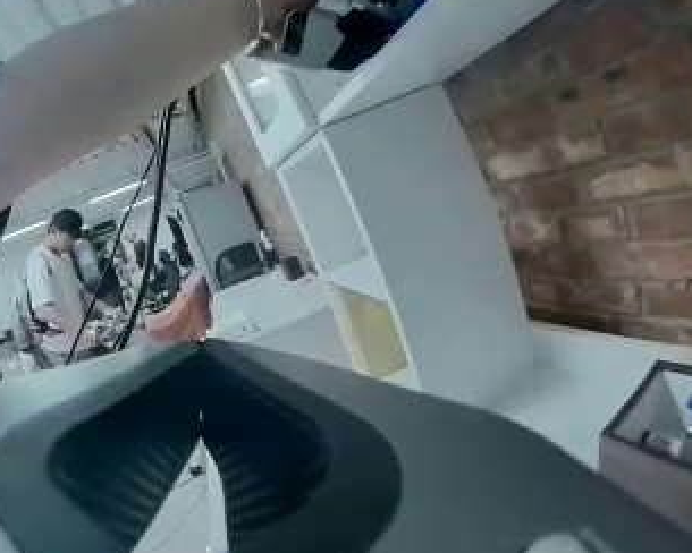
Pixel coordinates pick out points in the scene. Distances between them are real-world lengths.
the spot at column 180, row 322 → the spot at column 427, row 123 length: 98 inches
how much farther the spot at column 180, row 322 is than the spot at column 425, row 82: 80 inches
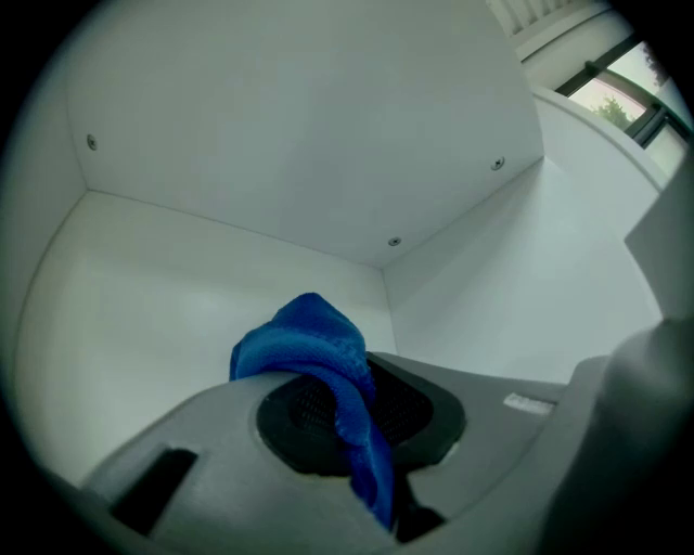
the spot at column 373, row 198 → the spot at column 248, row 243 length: 5 inches
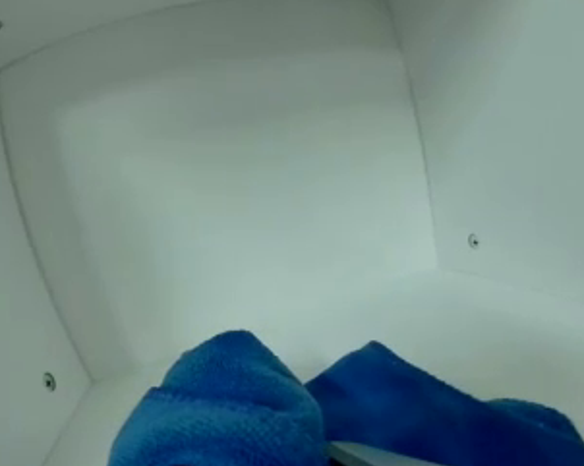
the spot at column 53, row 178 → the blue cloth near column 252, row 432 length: 11 inches
